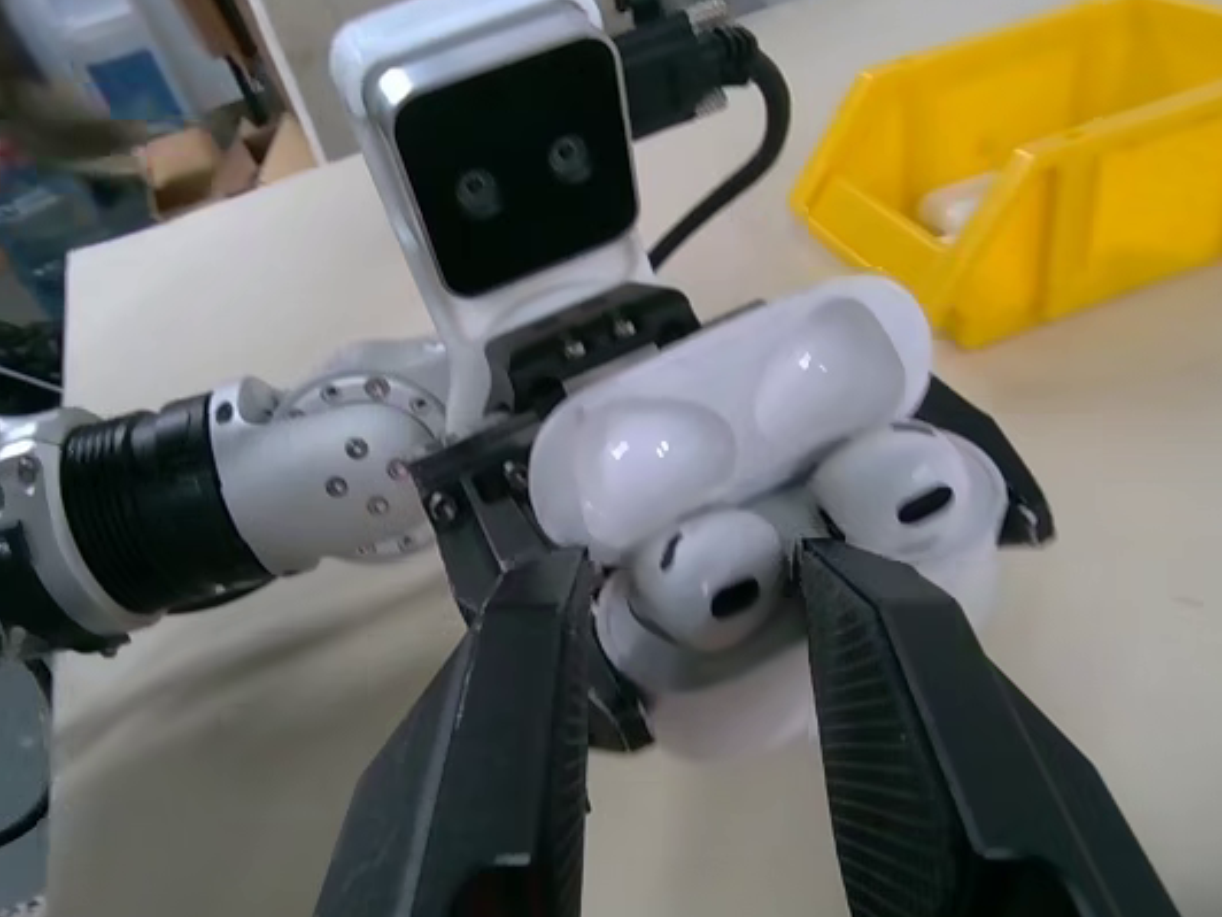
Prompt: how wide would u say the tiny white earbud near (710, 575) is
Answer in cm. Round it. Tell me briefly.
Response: The estimated width of the tiny white earbud near (710, 575) is 2 cm.

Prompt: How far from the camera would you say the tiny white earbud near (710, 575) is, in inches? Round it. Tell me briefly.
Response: The distance from the camera to the tiny white earbud near (710, 575) is 4 in.

